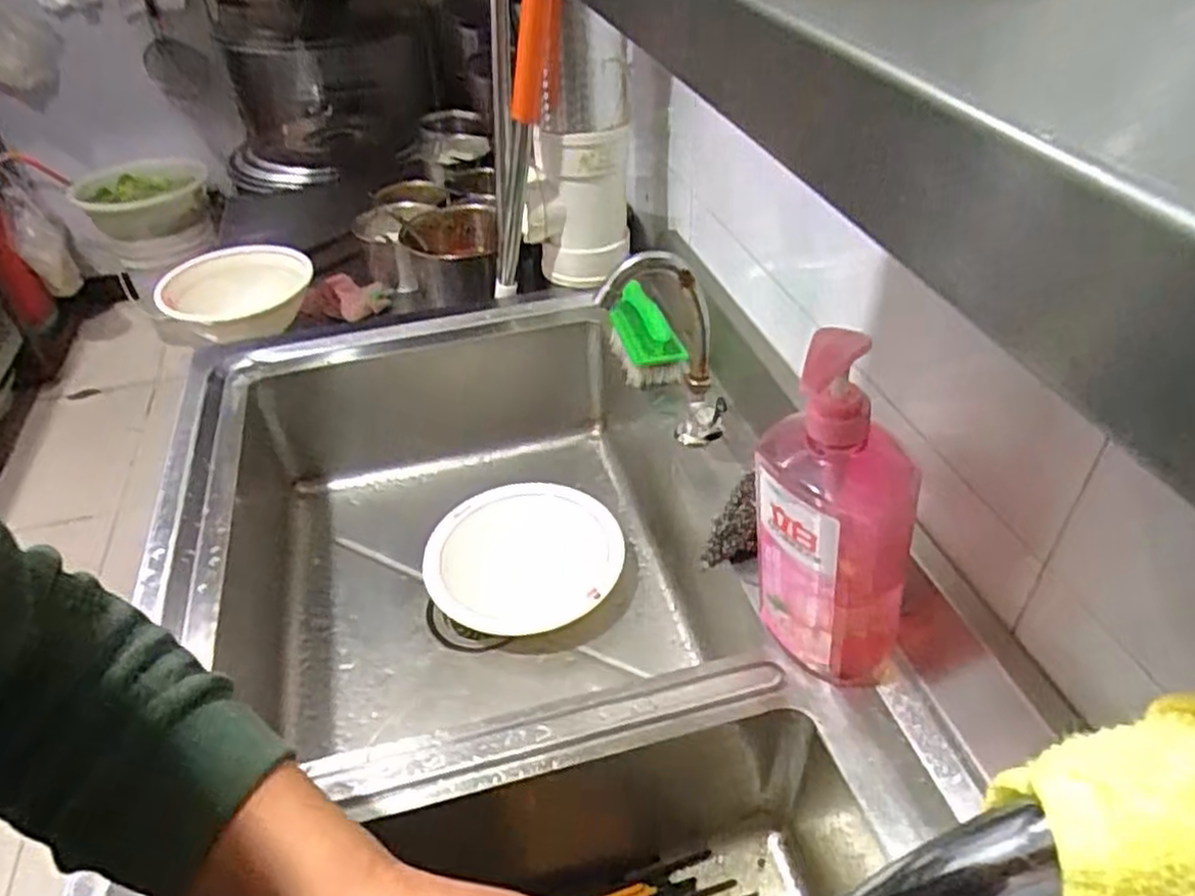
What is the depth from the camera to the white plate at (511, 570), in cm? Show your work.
Opposite edges: (422, 557), (626, 557)
True size parallel to the image plane ~ 22.0 cm
Size in the image = 626 - 422 = 204 px
Focal length ~ 790 px
Distance = focal length * true size / size in the image = 790 * 22.0 / 204 = 85.2 cm
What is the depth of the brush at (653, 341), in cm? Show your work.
Opposite edges: (628, 281), (678, 381)
True size parallel to the image plane ~ 12.4 cm
Size in the image = sqrt((678 - 628)**2 + (381 - 281)**2) = 112 px
Distance = focal length * true size / size in the image = 790 * 12.4 / 112 = 87.5 cm
